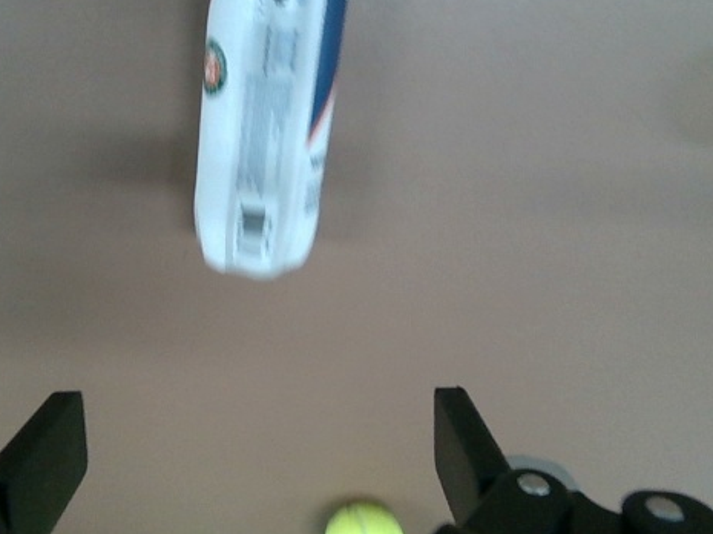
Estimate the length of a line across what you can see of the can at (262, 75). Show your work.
Real span ≈ 6.9 cm
Endpoints: (204, 68), (334, 84)
Span in pixels = sqrt((334 - 204)^2 + (84 - 68)^2) = 131 px
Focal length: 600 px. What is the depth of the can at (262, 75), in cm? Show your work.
Depth = focal length * real span / span in pixels = 600 * 6.9 / 131 = 31.6 cm
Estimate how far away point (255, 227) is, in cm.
33.1
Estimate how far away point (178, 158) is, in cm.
38.4
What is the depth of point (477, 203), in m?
0.39
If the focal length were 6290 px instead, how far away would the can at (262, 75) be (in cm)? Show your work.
Depth = focal length * real span / span in pixels = 6290 * 6.9 / 131 = 331.3 cm
